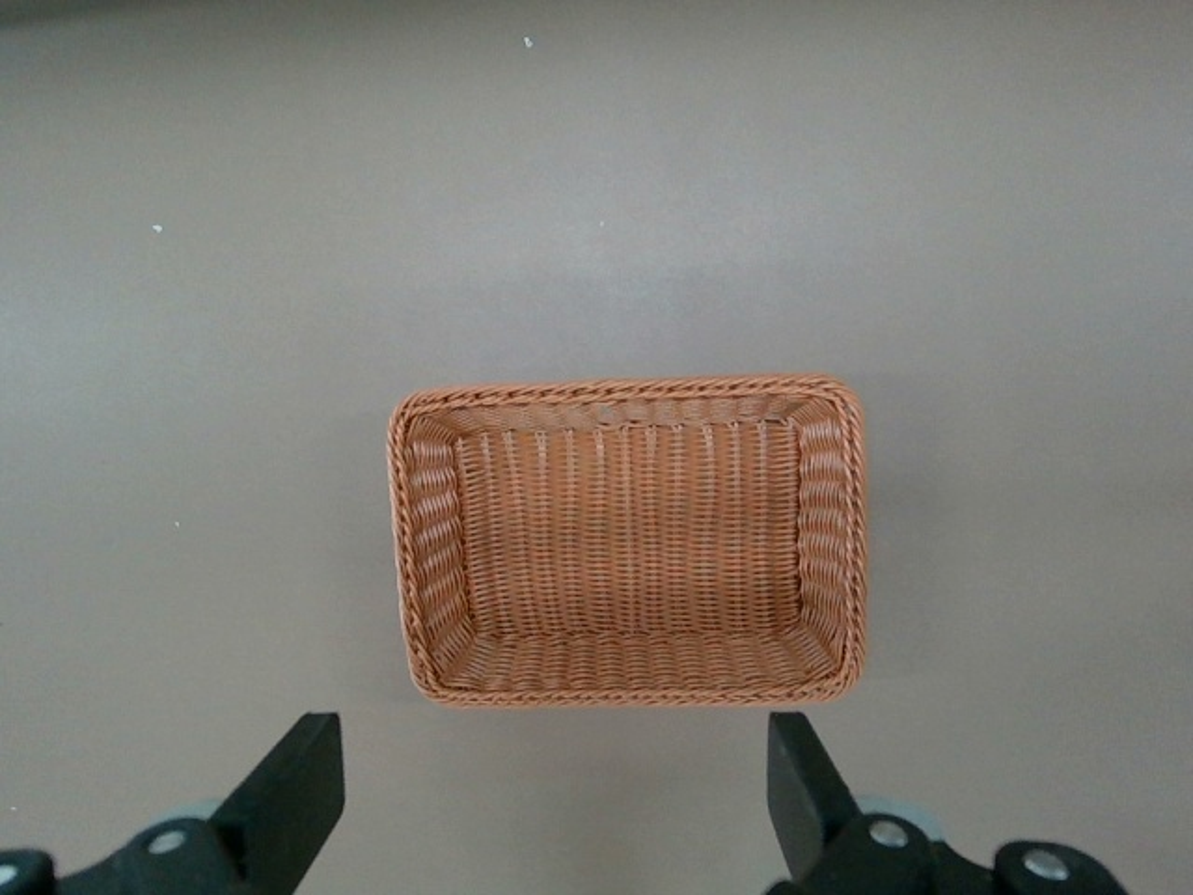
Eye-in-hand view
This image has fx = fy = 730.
### Can you estimate how long the brown basket is?
I'd guess 33.7cm.

### Is the breadth of the brown basket smaller than 10cm?
no

### How far is the brown basket from me, looking through this camera?
The depth is 58.4cm.

